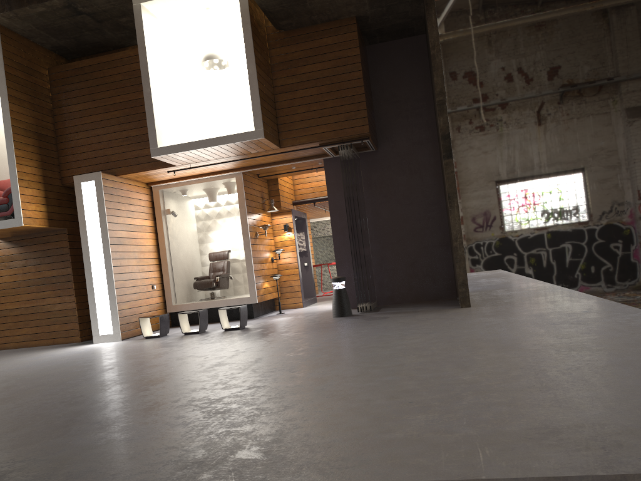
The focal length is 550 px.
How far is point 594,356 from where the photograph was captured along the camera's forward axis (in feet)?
13.5

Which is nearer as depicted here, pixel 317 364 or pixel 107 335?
pixel 317 364

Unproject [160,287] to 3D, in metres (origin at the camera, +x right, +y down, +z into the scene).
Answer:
(-3.36, 0.41, 11.64)

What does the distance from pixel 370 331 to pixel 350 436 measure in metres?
4.24

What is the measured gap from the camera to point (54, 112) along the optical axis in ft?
35.2

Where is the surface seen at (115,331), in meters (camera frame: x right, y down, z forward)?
(-3.71, 1.14, 10.03)

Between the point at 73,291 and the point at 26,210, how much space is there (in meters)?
1.82

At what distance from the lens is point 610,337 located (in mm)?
4767

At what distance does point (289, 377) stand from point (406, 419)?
177 cm

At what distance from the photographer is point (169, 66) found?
33.1 ft

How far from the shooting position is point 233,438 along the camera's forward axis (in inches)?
123

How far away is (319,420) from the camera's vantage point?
3.29 meters

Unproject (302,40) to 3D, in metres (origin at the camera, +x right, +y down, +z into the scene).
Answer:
(-0.31, -3.97, 9.66)

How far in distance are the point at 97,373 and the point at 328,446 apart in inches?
172

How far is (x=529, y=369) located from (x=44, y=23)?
10.0 metres

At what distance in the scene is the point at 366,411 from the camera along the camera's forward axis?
133 inches

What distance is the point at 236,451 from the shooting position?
2888 millimetres

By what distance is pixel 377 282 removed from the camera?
35.8 feet

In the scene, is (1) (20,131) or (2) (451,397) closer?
(2) (451,397)

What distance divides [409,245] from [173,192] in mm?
5301

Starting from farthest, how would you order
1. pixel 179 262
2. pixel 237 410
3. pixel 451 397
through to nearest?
pixel 179 262, pixel 237 410, pixel 451 397

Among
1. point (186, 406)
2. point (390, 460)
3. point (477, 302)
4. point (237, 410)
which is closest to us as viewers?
point (390, 460)
